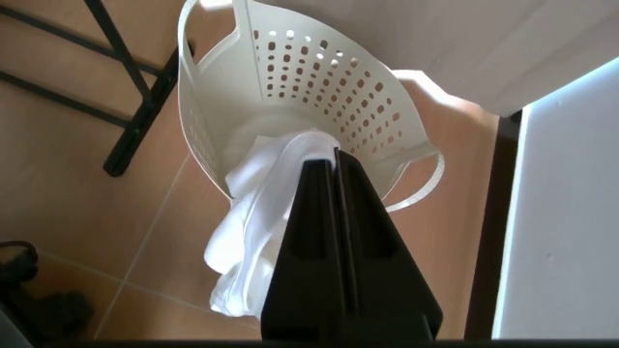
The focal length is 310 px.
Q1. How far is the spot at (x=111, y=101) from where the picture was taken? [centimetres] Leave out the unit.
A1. 79.9

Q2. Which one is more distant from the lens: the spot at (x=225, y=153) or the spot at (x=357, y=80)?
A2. spot at (x=225, y=153)

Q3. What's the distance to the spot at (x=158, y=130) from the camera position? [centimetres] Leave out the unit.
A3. 80.2

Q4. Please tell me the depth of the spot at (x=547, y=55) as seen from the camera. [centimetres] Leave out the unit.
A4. 73.3

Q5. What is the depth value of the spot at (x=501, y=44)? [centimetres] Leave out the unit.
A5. 75.0

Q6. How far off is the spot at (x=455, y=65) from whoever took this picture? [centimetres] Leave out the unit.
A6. 85.7

